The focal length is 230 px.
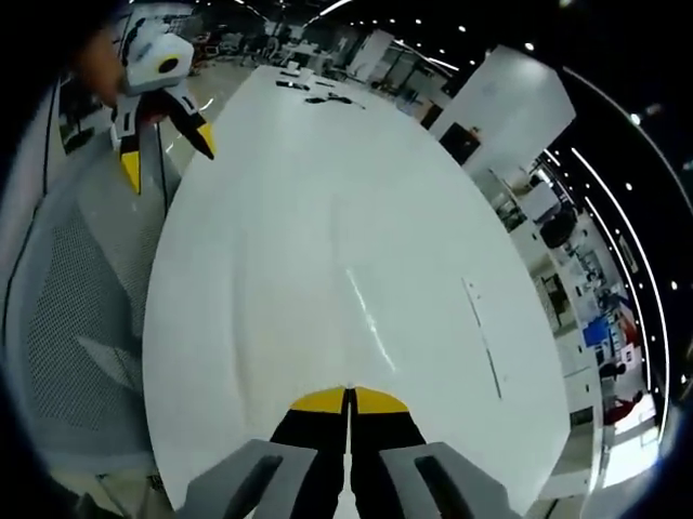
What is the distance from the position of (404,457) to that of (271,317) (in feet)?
0.769

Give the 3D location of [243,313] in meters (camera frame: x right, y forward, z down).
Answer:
(-0.122, 0.246, 0.043)

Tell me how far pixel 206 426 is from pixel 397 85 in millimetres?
6699

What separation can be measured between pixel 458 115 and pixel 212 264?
324.5 centimetres

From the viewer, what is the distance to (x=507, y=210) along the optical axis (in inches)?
98.66

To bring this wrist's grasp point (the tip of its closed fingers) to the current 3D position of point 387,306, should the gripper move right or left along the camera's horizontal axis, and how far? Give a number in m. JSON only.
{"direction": "right", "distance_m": 0.049}

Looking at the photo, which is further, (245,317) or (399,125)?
(399,125)

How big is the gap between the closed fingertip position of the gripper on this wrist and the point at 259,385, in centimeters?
15.0

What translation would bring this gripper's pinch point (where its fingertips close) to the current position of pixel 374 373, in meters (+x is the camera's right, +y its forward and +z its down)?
(0.023, 0.150, 0.071)

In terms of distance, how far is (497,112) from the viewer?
5.587ft

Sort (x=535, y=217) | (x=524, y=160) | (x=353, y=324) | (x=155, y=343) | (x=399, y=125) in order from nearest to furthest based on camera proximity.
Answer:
(x=155, y=343) < (x=353, y=324) < (x=399, y=125) < (x=535, y=217) < (x=524, y=160)

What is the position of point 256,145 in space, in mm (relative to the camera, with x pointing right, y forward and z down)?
(-200, 413, -287)

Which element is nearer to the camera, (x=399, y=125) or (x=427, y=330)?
(x=427, y=330)

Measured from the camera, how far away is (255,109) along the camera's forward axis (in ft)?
1.658

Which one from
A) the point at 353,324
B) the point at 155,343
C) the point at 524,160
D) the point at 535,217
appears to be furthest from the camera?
the point at 524,160

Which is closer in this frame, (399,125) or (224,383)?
(224,383)

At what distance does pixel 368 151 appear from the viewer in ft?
2.002

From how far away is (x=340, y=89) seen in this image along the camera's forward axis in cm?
102.6

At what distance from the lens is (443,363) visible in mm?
334

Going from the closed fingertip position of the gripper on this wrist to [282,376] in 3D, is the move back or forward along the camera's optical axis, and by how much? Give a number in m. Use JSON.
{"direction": "forward", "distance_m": 0.101}

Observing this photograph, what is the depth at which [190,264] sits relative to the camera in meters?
0.240

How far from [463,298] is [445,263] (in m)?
0.090

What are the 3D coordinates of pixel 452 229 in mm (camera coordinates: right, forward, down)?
(289, 578, -129)

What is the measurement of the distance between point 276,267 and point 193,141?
206 mm

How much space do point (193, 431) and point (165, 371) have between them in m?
0.071

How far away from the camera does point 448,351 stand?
1.156 feet

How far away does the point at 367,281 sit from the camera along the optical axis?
1.152 ft
